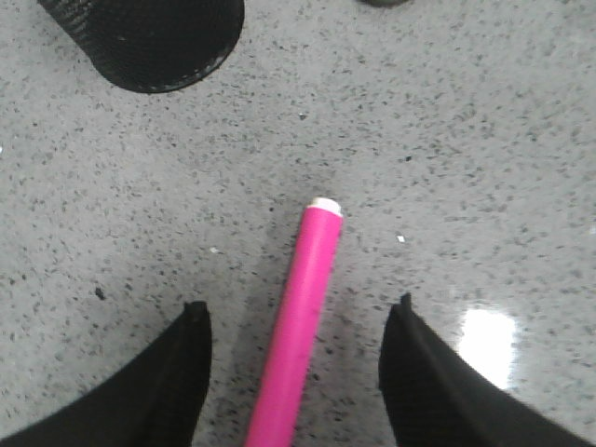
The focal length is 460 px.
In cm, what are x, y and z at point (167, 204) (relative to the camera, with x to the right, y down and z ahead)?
(-5.8, 0.0, 20.3)

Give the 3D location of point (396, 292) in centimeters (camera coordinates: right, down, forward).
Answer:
(3.8, 3.4, 17.9)

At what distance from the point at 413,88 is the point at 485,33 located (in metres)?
0.04

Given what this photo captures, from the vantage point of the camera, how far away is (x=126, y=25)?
0.601 feet

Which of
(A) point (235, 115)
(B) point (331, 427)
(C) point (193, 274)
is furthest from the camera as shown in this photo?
(A) point (235, 115)

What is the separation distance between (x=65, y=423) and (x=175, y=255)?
0.439ft

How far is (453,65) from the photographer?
0.674 feet

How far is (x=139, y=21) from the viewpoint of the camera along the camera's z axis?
183 millimetres

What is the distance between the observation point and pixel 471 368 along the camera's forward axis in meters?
0.09

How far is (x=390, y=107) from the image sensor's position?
0.20 meters

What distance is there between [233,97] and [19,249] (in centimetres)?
11.7

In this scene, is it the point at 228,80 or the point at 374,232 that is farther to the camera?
the point at 228,80

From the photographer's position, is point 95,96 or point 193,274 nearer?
point 193,274

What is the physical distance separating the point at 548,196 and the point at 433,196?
44 millimetres

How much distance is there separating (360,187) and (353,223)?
0.02 metres

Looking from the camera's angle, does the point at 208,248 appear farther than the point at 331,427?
Yes

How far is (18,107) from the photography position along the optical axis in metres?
0.23

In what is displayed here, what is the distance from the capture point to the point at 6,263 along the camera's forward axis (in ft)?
0.67

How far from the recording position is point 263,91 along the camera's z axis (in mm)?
214

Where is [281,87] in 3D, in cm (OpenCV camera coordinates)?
(-0.8, -5.5, 21.3)

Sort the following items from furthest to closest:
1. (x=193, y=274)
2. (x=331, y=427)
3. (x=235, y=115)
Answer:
1. (x=235, y=115)
2. (x=193, y=274)
3. (x=331, y=427)

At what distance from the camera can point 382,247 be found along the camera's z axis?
0.19 metres

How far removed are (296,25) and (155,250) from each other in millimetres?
125
